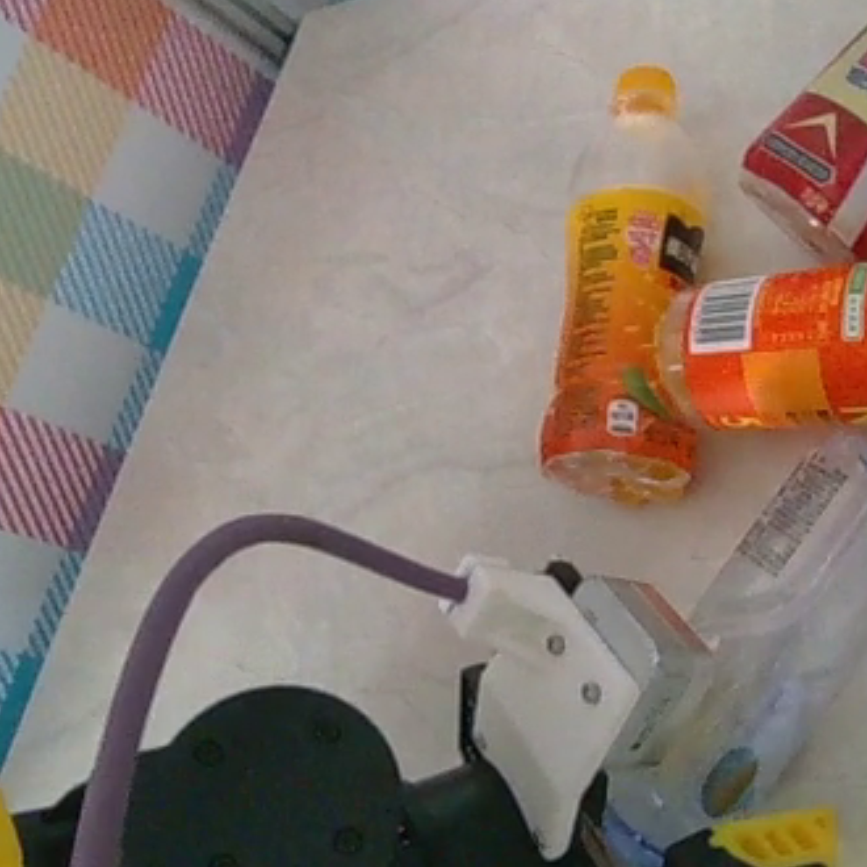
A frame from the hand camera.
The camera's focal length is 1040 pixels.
Prompt: To slide the orange label near x=781, y=350 away from the centre of the photo, which side of it should I push, left or right?
Response: left

Prompt: If crop_x is updated from the bottle near x=865, y=166's center x to the barcode label near x=723, y=313's center x, does the crop move toward the left or right?
Response: left

Prompt: Held up as a printed transparency and seen from its reverse side, which side of the bottle near x=865, y=166 would the barcode label near x=723, y=313 be on, left or right?
Response: right

Prompt: Which side of the image centre is crowded by the orange label near x=781, y=350, left or right?
Response: right

